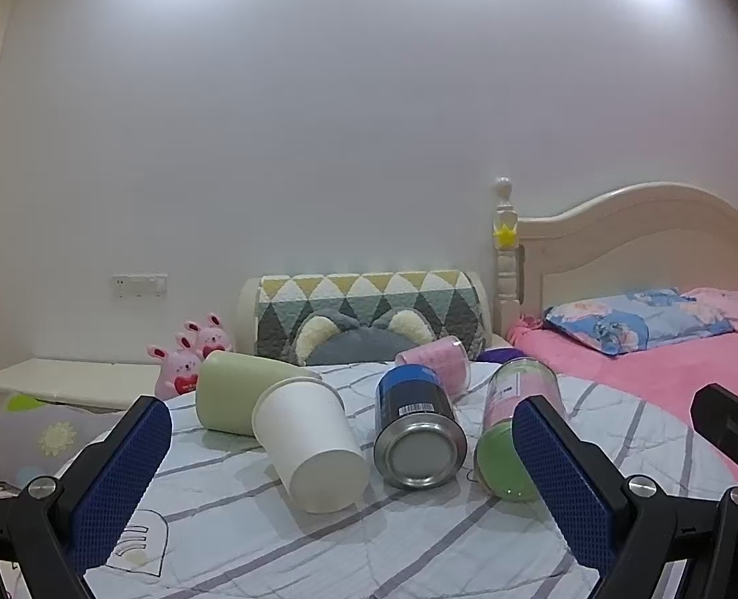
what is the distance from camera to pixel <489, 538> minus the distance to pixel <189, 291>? -1.127 m.
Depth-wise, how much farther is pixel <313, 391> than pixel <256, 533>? 0.082 m.
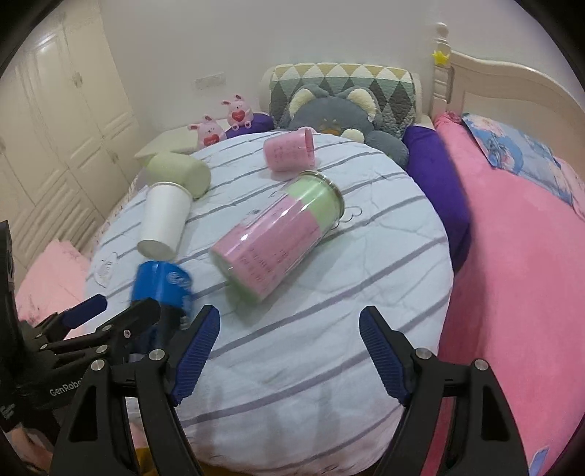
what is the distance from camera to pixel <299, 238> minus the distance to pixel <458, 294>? -0.240 m.
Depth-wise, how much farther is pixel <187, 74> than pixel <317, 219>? 0.819 m.
